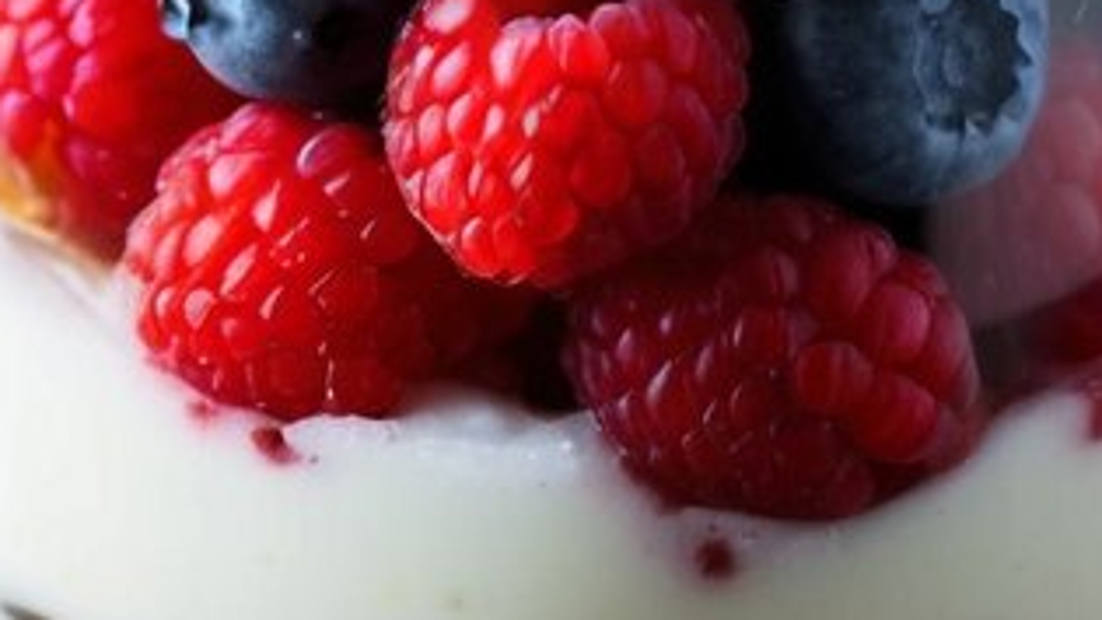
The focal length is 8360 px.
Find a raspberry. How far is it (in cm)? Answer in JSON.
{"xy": [778, 362], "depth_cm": 46.4}
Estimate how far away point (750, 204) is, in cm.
46.2
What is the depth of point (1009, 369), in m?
0.477
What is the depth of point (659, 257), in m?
0.463
